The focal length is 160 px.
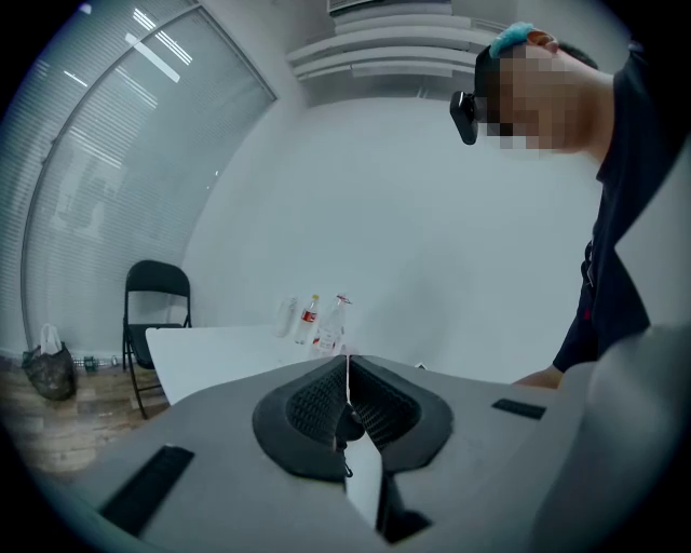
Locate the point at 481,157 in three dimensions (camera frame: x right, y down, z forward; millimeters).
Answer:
(751, -671, 637)

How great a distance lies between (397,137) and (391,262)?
83.5cm

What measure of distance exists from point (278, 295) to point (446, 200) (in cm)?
98.3

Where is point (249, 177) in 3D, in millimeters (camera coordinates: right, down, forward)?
(-796, -811, 1103)

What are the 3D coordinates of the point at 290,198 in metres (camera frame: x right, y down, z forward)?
(-0.360, -0.503, 0.959)

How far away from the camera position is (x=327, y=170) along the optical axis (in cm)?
92.1

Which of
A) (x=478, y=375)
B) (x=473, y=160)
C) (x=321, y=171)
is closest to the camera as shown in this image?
(x=478, y=375)

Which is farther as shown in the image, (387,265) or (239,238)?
(239,238)

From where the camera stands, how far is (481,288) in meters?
0.558

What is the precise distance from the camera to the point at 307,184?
0.944 m

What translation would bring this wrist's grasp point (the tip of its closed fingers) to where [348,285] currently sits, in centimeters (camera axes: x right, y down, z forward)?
(-0.3, -1.1, 62.8)

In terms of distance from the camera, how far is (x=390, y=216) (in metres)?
0.738

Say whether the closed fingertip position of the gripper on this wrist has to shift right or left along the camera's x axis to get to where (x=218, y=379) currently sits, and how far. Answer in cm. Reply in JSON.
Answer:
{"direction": "left", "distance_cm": 33.5}

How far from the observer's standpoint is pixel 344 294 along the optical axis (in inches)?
28.92

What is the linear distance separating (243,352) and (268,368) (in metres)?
0.107

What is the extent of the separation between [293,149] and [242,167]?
0.432 metres

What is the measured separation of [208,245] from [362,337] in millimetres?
1252

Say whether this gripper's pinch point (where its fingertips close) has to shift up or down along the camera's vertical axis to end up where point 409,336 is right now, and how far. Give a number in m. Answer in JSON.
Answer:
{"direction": "down", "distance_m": 0.190}

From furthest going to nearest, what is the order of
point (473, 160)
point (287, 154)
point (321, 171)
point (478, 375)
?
1. point (287, 154)
2. point (321, 171)
3. point (473, 160)
4. point (478, 375)

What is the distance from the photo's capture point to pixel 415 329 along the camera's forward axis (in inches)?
24.16

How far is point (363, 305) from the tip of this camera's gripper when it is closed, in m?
0.598

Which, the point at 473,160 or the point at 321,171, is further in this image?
the point at 321,171

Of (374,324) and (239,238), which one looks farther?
(239,238)

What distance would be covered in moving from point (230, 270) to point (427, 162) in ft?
4.607

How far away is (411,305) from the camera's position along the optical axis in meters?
0.637

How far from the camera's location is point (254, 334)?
62.7cm

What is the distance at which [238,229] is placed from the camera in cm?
106.6
